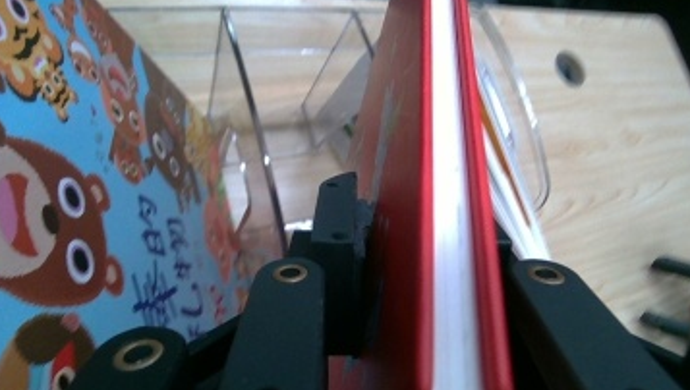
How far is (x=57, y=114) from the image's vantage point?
0.398 ft

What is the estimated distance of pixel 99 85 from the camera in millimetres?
152

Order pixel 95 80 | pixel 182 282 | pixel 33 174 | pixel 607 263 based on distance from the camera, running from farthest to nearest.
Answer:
pixel 607 263 > pixel 182 282 > pixel 95 80 > pixel 33 174

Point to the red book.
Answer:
(433, 165)

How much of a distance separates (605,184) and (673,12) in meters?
1.172

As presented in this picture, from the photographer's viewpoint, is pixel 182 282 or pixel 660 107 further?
pixel 660 107

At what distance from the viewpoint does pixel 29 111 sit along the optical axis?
4.31 inches

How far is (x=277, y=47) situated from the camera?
0.276m

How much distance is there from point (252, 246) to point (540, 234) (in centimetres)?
17.7

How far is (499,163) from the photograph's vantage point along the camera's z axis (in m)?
0.255

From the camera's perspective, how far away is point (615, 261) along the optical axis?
45.9cm

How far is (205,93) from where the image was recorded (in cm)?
34.1

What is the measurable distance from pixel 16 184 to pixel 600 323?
122 mm

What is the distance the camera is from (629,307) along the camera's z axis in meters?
0.446

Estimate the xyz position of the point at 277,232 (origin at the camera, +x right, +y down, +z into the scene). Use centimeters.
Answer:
(-3.3, 1.8, 20.3)

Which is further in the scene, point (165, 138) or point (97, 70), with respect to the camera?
point (165, 138)

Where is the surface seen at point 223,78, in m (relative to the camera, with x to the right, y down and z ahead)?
(-0.073, -0.070, 0.254)

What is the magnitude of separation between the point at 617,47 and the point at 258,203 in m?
0.592
